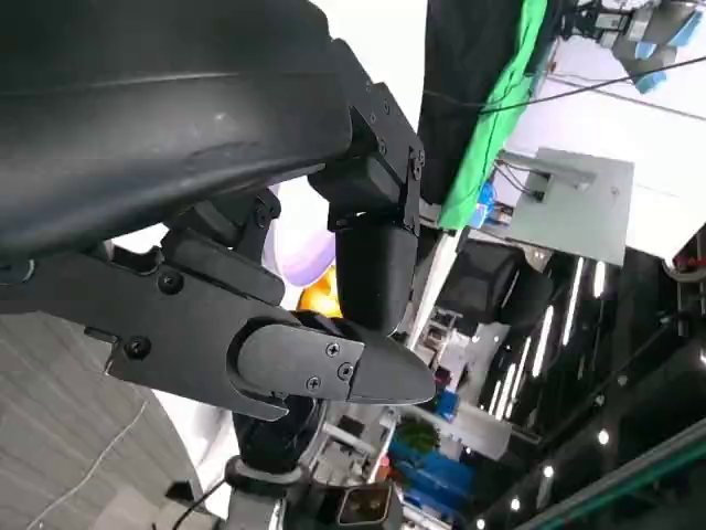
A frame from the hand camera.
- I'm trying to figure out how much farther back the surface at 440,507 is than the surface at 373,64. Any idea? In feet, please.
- 16.2 ft.
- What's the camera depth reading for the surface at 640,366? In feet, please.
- 13.4 ft.
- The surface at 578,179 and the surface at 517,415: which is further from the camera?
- The surface at 517,415.
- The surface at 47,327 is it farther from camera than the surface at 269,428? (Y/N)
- Y.
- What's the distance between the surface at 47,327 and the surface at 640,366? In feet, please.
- 15.2 ft.
